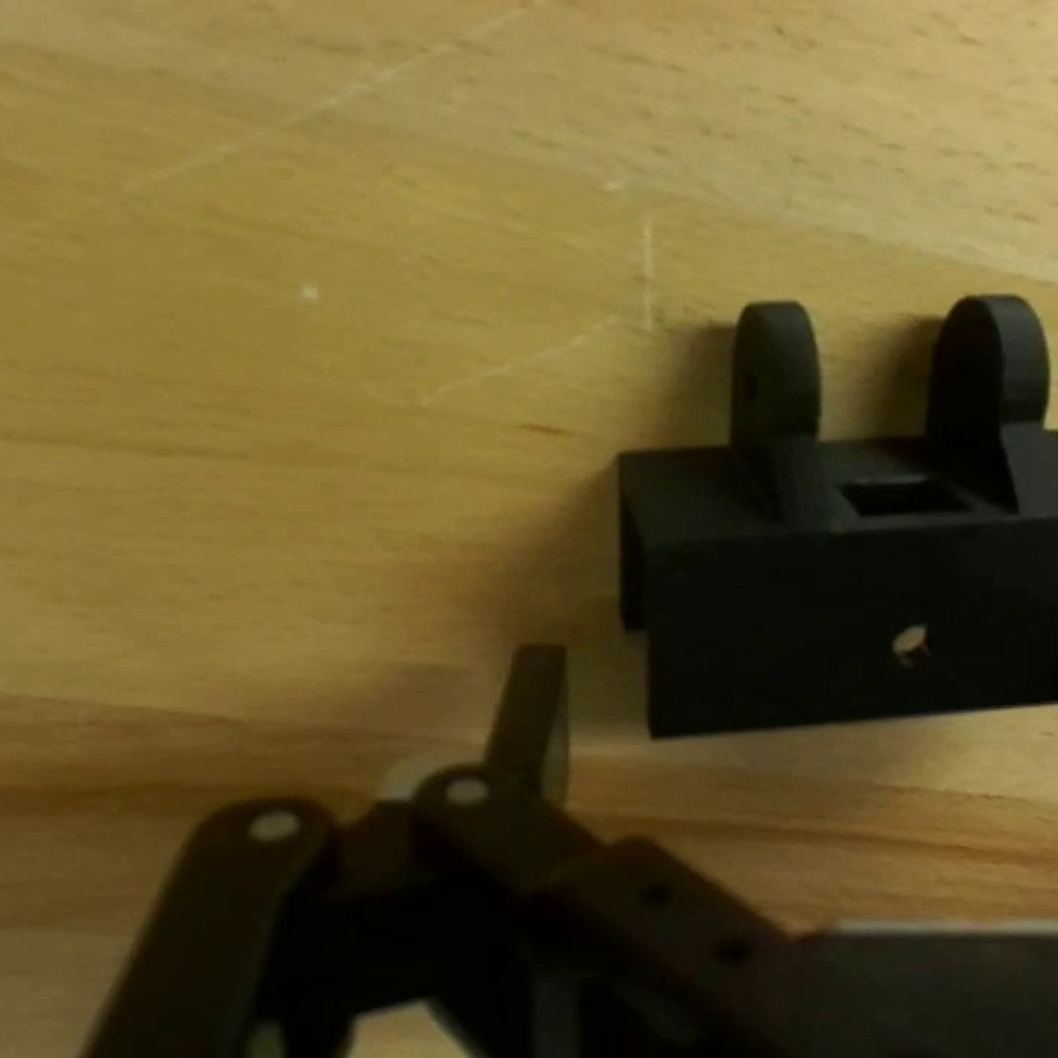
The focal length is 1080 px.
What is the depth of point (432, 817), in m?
0.110
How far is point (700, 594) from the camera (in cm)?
14.1
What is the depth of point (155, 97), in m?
0.138
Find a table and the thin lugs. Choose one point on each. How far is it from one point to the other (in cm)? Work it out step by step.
Table: pixel (152, 557), depth ≈ 16.3 cm
Thin lugs: pixel (979, 369), depth ≈ 15.6 cm
Offset in the image plane ≈ 12.6 cm
Depth offset = 16.3 - 15.6 = 0.7 cm
Distance = √(offset in the image plane² + depth offset²) = √(12.6² + 0.7²) = 12.6 cm
